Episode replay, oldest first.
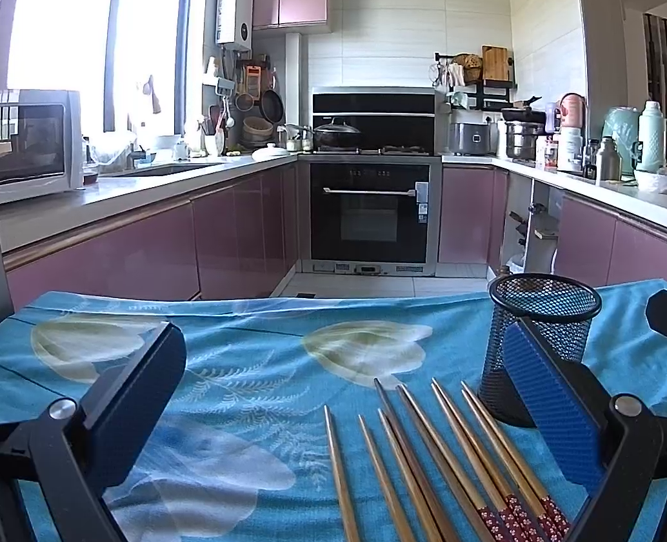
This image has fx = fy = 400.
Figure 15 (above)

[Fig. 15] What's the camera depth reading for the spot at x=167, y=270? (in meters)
1.05
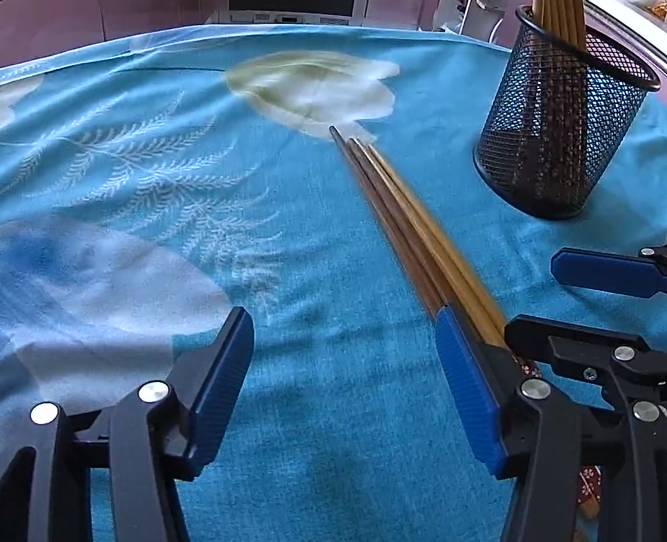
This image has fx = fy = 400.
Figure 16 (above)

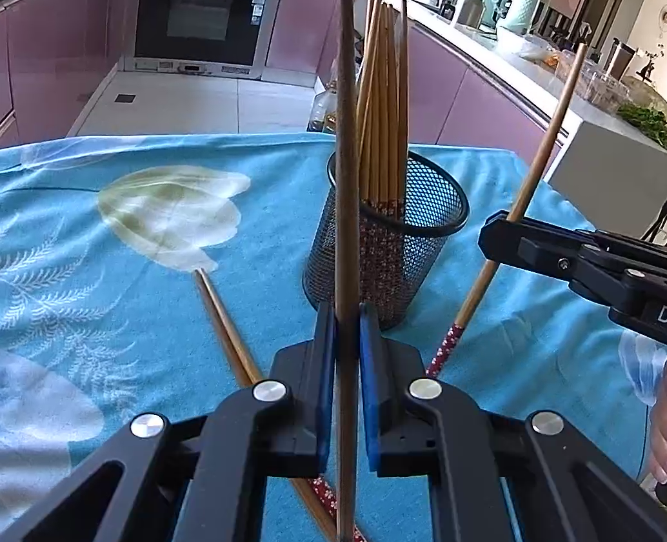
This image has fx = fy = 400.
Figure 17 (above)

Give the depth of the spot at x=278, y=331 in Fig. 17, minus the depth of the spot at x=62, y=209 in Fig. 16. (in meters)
0.09
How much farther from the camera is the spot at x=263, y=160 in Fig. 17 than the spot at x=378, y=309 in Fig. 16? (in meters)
0.21
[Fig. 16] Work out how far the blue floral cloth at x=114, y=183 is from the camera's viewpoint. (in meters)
0.18
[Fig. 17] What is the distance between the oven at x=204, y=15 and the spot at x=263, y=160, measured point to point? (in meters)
2.10
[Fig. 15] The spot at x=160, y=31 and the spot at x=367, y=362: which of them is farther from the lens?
spot at x=160, y=31
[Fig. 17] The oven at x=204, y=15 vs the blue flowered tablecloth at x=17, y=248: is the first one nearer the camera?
no
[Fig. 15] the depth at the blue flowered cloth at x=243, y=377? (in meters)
0.34
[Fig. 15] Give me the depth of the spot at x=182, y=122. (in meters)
2.27
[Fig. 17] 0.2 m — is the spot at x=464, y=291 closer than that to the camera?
no
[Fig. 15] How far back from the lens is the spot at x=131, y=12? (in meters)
1.54
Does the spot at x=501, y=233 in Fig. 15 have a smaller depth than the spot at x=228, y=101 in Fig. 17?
no
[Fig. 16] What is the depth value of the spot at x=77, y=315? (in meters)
0.14
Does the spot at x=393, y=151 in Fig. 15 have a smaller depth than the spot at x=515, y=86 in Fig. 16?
no
